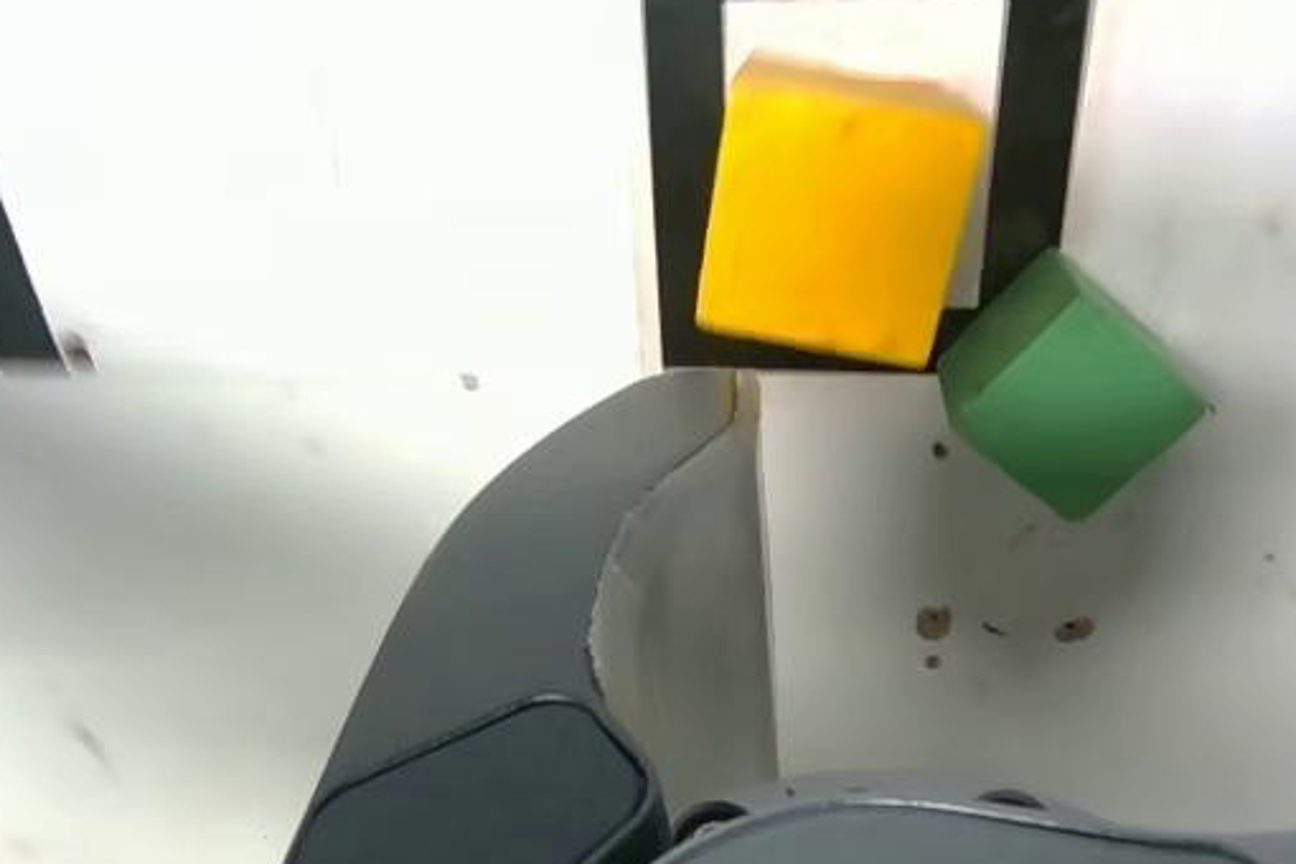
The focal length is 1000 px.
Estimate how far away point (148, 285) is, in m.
0.260
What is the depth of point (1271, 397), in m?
0.249
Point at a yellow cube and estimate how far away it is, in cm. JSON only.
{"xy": [839, 209], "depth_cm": 15.6}
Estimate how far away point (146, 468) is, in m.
0.288
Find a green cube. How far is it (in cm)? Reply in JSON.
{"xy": [1066, 384], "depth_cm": 20.8}
